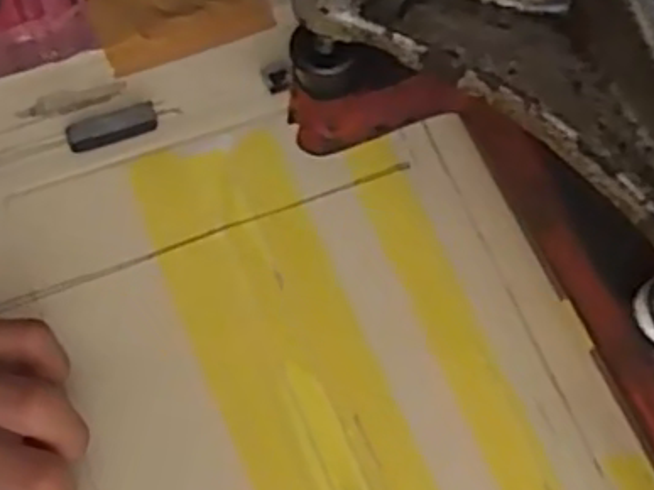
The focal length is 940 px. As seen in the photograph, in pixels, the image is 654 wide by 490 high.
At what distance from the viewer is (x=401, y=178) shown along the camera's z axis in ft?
1.25

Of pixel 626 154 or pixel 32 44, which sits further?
pixel 32 44

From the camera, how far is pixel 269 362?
1.143 feet

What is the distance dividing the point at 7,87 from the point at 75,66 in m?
0.03

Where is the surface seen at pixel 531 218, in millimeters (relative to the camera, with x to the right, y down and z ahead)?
(72, -9, 334)

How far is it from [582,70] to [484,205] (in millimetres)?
117

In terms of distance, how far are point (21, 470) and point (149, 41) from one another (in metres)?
0.19

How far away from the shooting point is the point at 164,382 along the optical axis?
343 millimetres

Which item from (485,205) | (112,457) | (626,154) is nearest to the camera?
(626,154)

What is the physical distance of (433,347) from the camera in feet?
1.17

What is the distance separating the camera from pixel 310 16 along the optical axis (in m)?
0.27

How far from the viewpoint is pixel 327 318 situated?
357 millimetres

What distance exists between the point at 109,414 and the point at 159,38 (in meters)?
0.16

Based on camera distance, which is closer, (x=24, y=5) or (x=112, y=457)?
(x=112, y=457)

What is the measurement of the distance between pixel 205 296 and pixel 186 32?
0.12 meters

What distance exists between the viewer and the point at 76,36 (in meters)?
0.40

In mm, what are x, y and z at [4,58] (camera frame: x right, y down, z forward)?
(-137, -79, 391)

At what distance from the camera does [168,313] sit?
0.35 metres

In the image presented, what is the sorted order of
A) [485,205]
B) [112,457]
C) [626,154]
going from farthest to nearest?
[485,205], [112,457], [626,154]

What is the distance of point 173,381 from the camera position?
344 mm

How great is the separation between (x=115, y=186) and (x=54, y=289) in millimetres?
48

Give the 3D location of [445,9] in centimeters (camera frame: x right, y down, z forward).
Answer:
(3.4, -6.8, 27.2)

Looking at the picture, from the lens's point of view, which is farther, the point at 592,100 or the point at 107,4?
the point at 107,4
